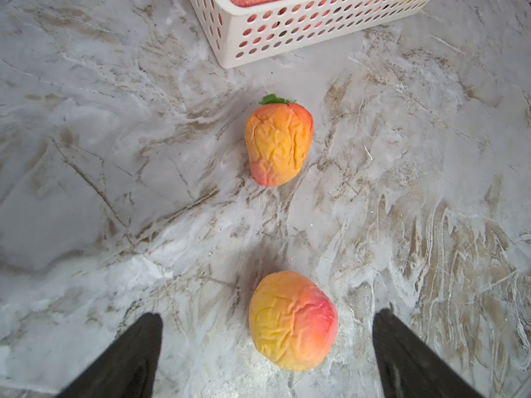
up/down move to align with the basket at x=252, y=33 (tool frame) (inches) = 4 up
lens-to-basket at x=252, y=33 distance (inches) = 9
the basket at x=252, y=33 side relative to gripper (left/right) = left
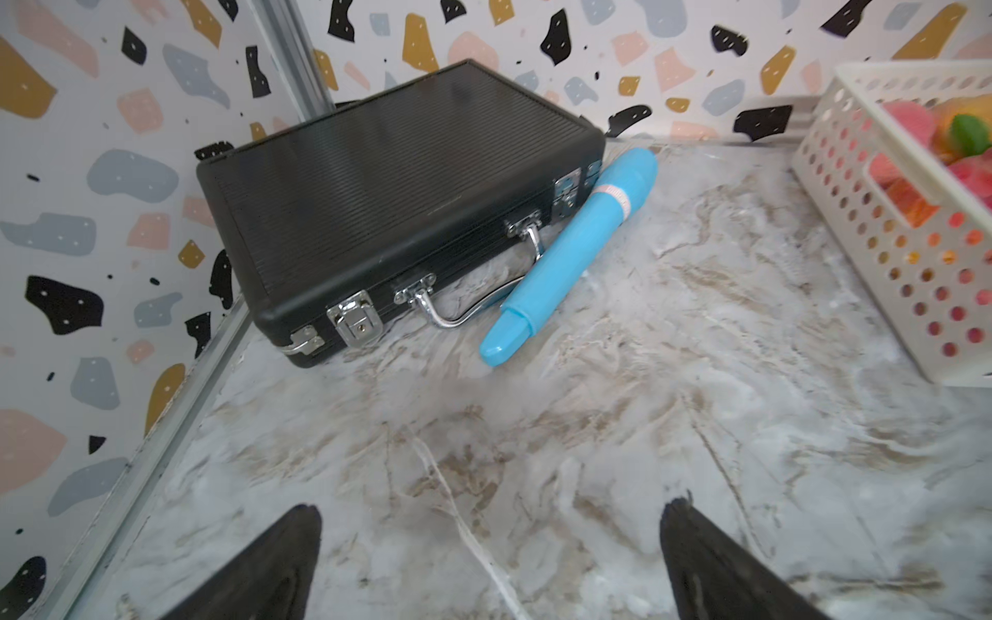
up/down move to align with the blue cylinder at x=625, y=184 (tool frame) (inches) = 2 up
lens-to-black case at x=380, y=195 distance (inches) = 10
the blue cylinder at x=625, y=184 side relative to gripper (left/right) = right
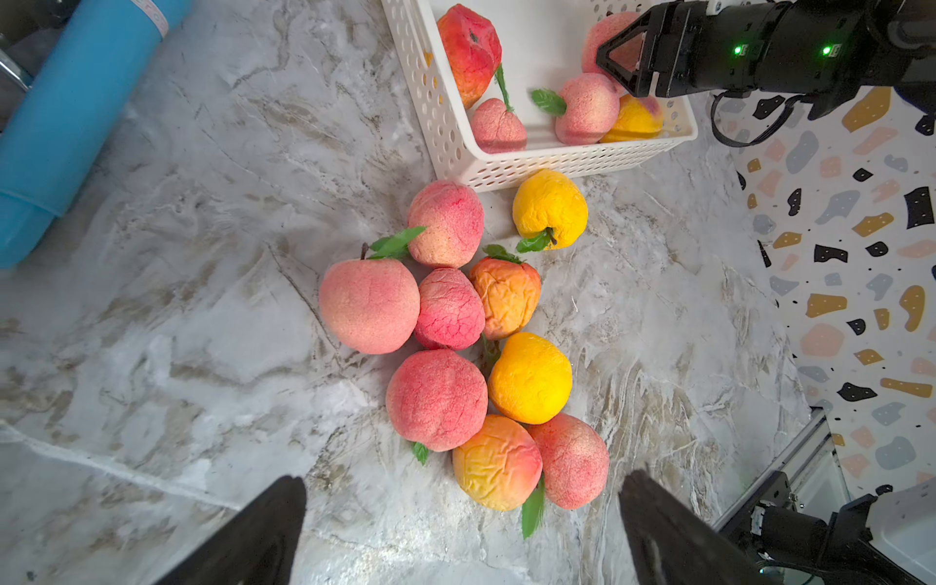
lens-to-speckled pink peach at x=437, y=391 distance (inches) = 9
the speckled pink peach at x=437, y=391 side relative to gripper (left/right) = left
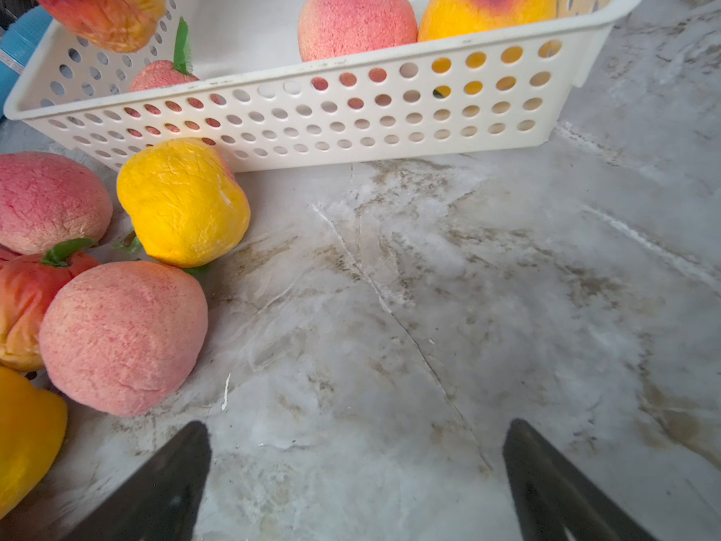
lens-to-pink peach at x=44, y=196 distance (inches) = 8
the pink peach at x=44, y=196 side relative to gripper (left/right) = left
